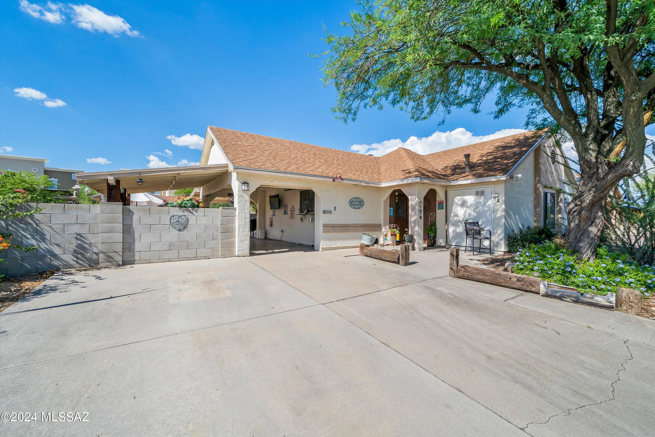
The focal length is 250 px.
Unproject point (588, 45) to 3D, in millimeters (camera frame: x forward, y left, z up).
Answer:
(5867, -6006, 3990)

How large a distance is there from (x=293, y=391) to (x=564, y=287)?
17.3ft

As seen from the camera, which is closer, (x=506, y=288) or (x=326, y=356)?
(x=326, y=356)

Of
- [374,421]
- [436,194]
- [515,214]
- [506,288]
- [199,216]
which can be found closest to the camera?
[374,421]

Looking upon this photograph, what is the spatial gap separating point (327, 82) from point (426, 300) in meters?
6.93

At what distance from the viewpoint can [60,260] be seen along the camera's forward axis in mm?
6543

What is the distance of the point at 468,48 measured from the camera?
6.43m

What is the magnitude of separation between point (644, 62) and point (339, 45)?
777cm

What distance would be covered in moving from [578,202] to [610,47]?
10.3ft

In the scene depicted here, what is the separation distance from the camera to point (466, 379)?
249 cm

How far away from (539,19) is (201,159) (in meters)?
14.8

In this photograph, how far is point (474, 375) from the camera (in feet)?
8.40

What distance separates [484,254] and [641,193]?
4798 millimetres

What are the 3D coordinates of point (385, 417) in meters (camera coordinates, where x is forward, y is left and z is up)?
(2.01, -0.45, -1.57)

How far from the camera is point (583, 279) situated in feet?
15.9

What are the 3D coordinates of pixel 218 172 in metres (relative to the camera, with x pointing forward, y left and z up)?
(9.63, 4.14, 1.75)

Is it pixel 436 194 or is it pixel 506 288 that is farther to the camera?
pixel 436 194

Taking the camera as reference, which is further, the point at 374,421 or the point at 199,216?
the point at 199,216

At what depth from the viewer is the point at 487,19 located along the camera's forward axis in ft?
16.1

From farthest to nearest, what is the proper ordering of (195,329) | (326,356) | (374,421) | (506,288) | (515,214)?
(515,214)
(506,288)
(195,329)
(326,356)
(374,421)

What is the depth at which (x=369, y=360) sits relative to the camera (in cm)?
279

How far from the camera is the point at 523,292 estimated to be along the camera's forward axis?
5.13m

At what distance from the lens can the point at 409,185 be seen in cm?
1088
